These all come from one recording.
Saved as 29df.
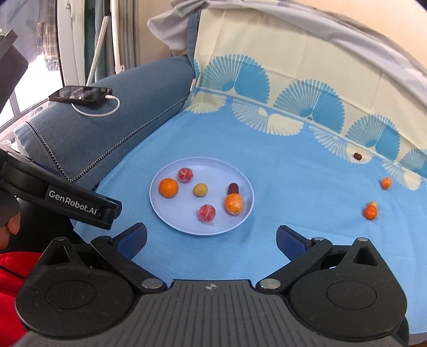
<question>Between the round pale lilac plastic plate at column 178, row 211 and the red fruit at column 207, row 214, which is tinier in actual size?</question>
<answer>red fruit</answer>
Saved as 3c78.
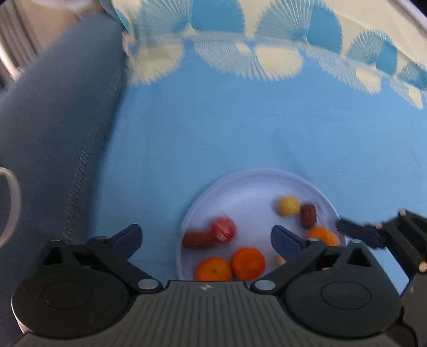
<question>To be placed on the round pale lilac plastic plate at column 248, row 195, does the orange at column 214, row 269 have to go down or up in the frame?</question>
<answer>up</answer>
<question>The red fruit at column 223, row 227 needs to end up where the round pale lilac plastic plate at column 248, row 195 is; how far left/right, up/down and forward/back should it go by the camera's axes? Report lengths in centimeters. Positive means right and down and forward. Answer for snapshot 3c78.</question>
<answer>(3.3, -3.0, 3.3)</answer>
